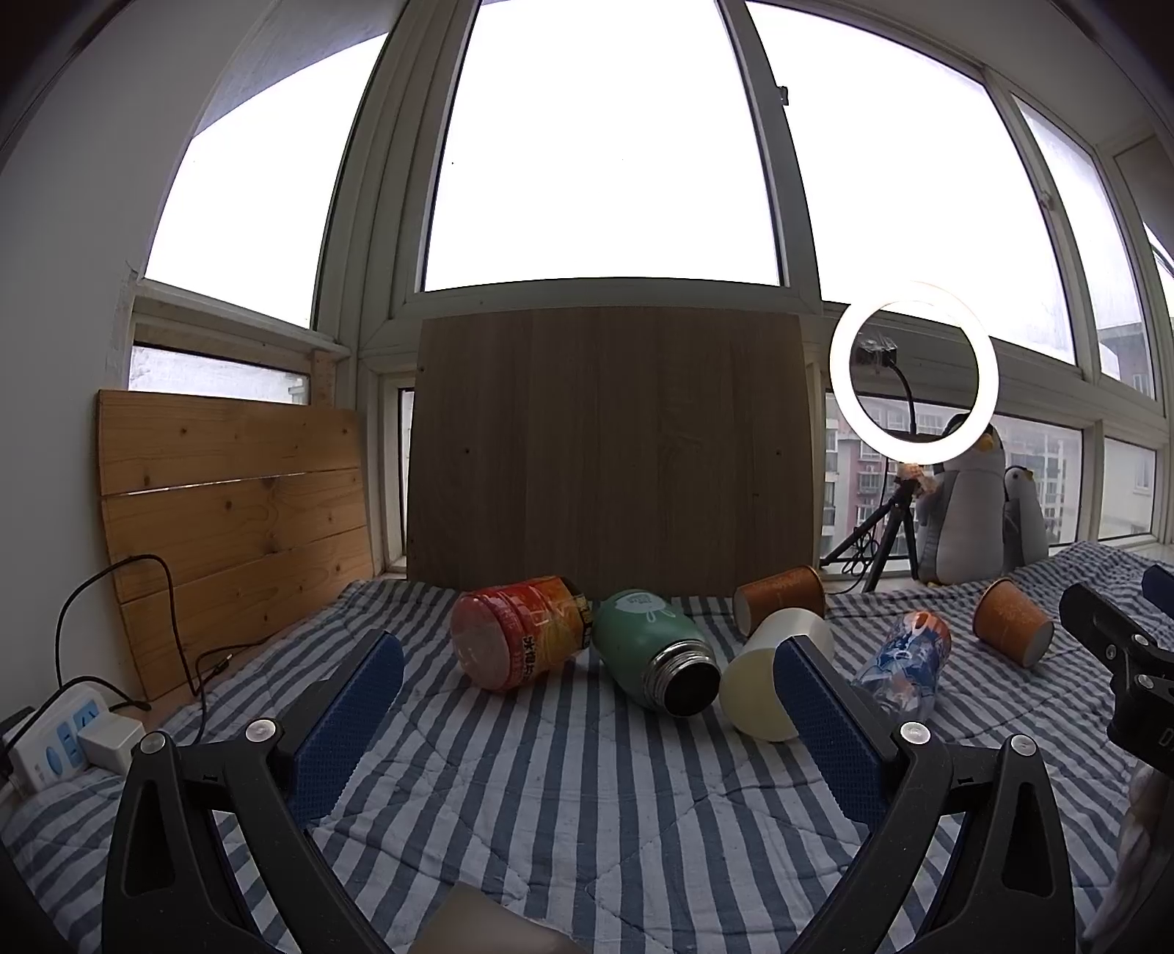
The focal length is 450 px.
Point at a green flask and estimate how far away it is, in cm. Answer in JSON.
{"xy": [654, 650], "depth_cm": 30.3}
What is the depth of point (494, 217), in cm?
63.8
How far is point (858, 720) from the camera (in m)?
0.068
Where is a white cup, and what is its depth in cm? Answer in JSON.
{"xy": [748, 697], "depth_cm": 27.1}
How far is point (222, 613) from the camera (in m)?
0.343
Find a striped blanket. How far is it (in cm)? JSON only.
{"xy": [629, 829], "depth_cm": 19.0}
